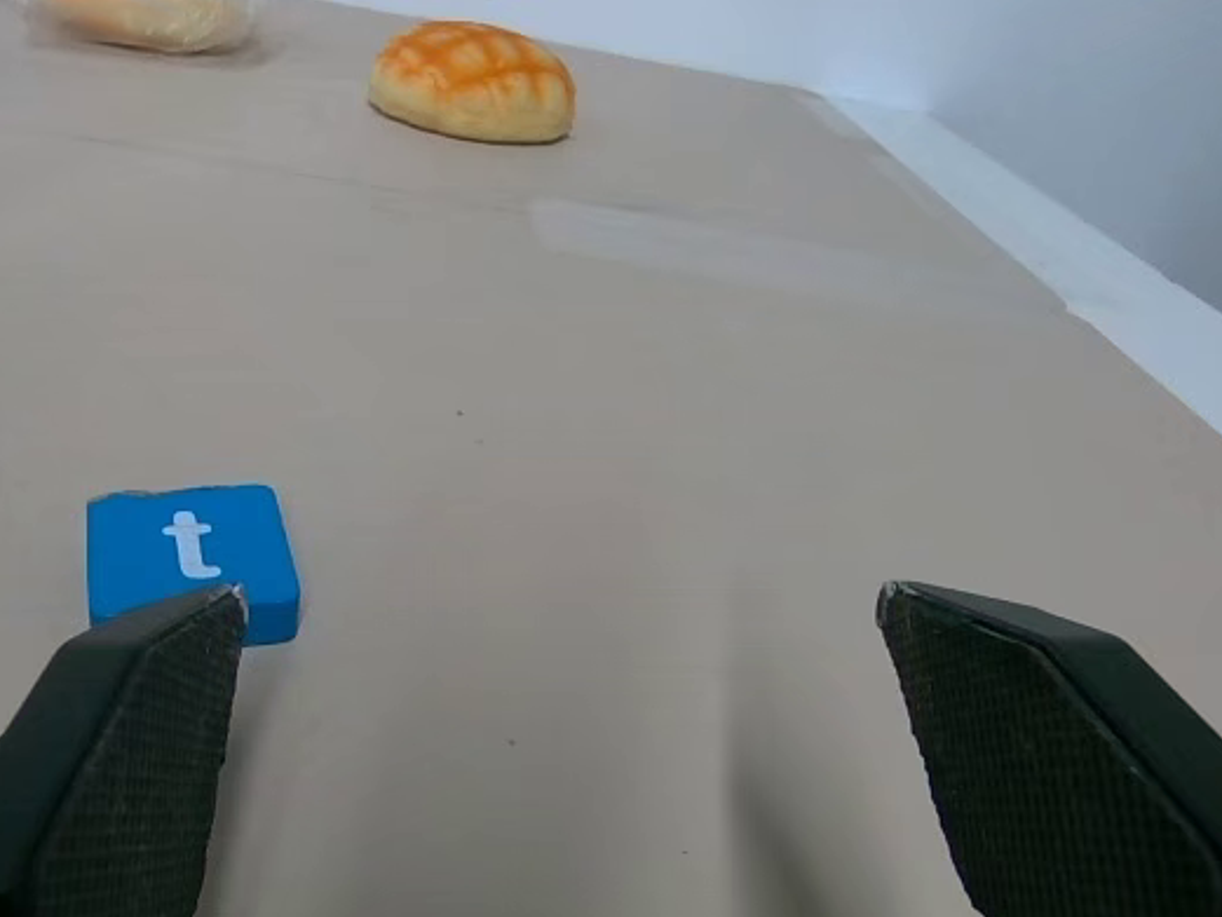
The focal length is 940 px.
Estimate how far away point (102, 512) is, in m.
0.146
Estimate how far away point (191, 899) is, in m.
0.083
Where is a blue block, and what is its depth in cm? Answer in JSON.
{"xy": [158, 545], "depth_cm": 14.2}
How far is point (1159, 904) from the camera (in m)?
0.061
